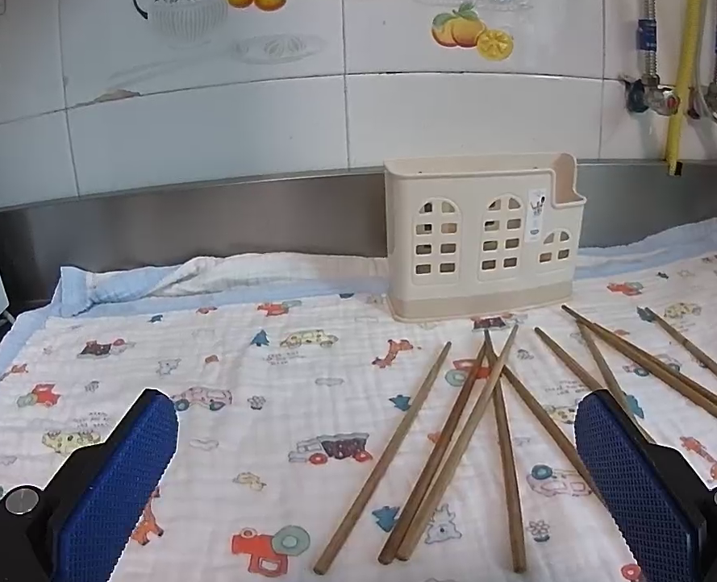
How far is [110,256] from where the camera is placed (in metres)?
0.539

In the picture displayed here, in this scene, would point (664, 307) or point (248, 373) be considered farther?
point (664, 307)

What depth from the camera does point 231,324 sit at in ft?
1.537

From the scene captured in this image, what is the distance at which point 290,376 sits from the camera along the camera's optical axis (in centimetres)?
39.5

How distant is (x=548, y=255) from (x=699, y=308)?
0.605 feet

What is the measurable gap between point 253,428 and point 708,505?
314 millimetres

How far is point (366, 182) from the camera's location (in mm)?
535

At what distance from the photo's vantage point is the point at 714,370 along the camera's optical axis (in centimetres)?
34.6

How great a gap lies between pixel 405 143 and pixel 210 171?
0.225 m

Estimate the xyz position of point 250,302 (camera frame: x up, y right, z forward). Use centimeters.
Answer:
(-1.3, -11.2, 50.7)

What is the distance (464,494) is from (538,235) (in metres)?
0.259

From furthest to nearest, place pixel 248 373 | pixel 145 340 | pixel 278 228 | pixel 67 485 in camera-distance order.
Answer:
1. pixel 278 228
2. pixel 145 340
3. pixel 248 373
4. pixel 67 485

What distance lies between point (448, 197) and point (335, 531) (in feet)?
0.917

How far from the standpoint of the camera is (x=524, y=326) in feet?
1.444

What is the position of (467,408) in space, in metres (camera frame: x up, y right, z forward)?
(-0.087, 0.079, 0.352)

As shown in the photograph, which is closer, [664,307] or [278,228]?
[664,307]

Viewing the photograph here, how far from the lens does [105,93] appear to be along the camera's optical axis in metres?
0.477

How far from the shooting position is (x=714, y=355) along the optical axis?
1.201 feet

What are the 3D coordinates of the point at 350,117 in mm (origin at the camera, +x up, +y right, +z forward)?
(192, -10, 529)

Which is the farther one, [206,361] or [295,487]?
[206,361]

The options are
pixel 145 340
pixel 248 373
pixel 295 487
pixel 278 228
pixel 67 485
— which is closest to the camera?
pixel 67 485

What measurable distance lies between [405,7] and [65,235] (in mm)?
475

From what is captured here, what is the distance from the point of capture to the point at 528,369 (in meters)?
0.384
